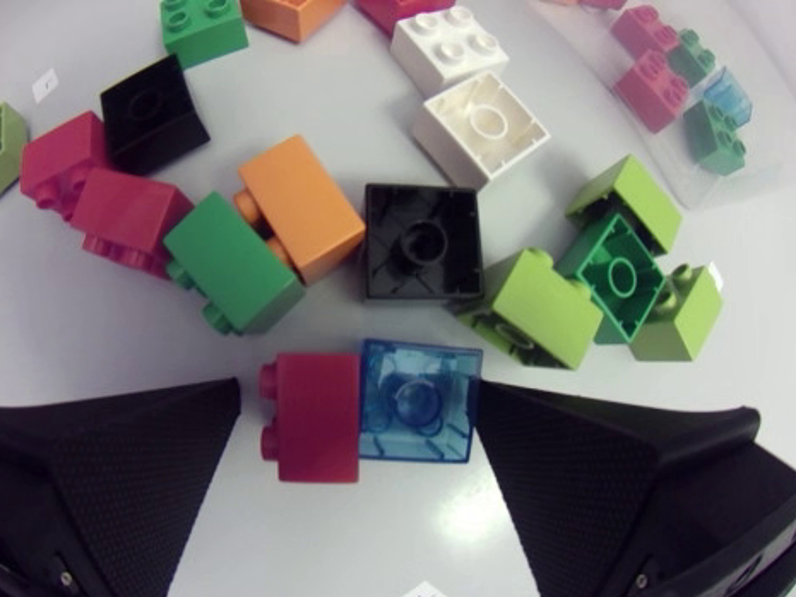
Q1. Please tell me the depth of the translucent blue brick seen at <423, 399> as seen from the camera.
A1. approx. 9.5 cm

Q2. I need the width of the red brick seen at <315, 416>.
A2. approx. 2.1 cm

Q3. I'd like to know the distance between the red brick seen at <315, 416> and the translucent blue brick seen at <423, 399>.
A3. approx. 2.8 cm

